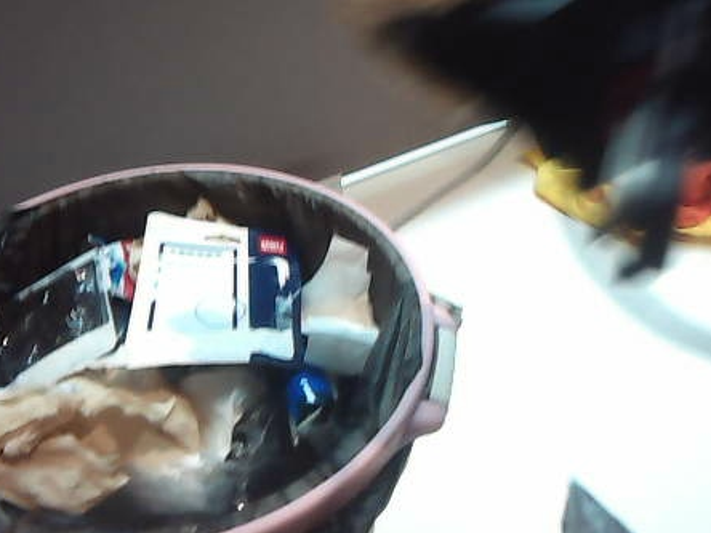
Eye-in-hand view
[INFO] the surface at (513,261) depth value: 779 millimeters
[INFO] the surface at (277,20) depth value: 685 millimeters
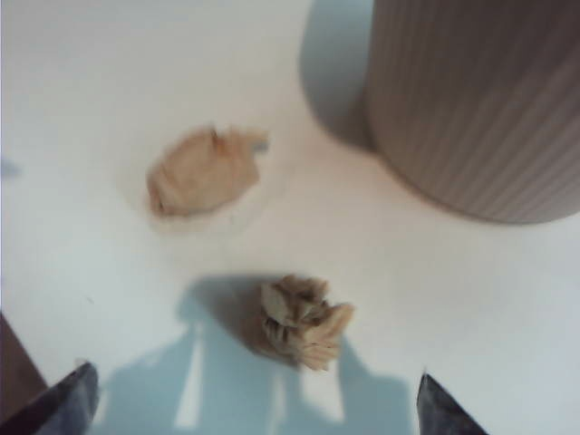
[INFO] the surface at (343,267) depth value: 270 millimeters
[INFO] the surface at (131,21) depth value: 384 millimeters
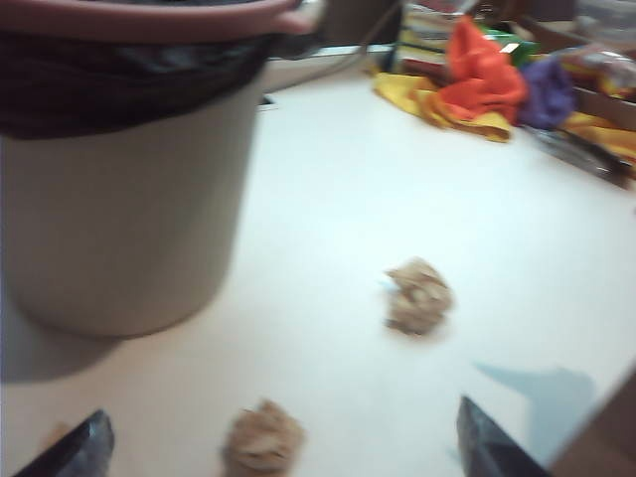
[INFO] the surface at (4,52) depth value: 169 millimeters
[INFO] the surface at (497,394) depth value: 398 millimeters
